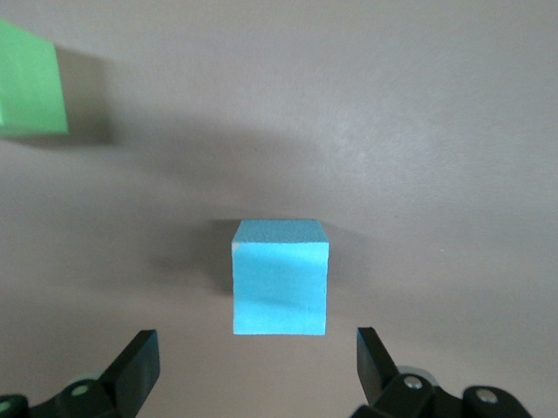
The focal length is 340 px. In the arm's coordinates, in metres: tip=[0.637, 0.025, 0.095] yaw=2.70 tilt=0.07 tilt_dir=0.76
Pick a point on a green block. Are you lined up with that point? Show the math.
Green block: pixel (31, 99)
Where the gripper would land: (264, 295)
Gap right in the picture ≈ -0.146 m
Gap up in the picture ≈ 0.120 m
Picture right, in the arm's axes = (cos(yaw), sin(yaw)) = (cos(2.70), sin(2.70)) = (-0.904, 0.427)
Picture up, in the arm's axes = (-sin(yaw), cos(yaw)) = (-0.427, -0.904)
Move = gap right × picture right + gap up × picture up = -0.146 × (-0.904, 0.427) + 0.120 × (-0.427, -0.904) = (0.081, -0.171) m
Target = tip + move = (0.637, 0.025) + (0.081, -0.171) = (0.718, -0.146) m
Distance to move = √(0.081² + (-0.171)²) = 0.189 m
Lined up (within 0.02 m)? 0.189 ≥ 0.02, so no
